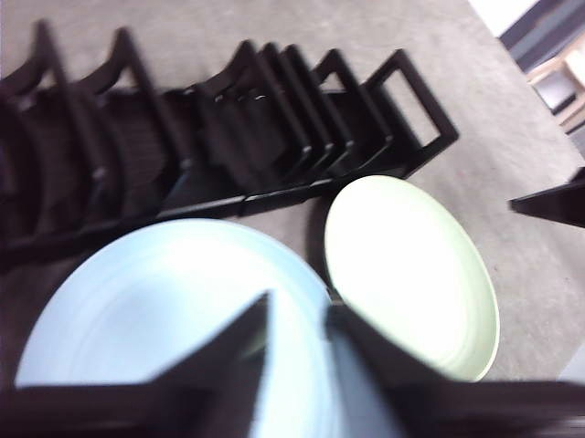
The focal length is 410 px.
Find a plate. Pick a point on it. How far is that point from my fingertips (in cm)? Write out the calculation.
Where the fingertips would meet: pixel (299, 303), depth ≈ 13.3 cm
Plate: pixel (405, 265), depth ≈ 40.7 cm
Ahead = object depth - fingertip depth = 40.7 - 13.3 = 27.4 cm
Right of the fingertips ≈ 10.4 cm
Down from the fingertips ≈ 1.8 cm
Total distance = √(ahead² + right² + down²) = √(27.4² + 10.4² + 1.8²) = 29.4 cm
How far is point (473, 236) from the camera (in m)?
0.50
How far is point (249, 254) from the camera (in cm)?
30.7
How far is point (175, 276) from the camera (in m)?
0.28
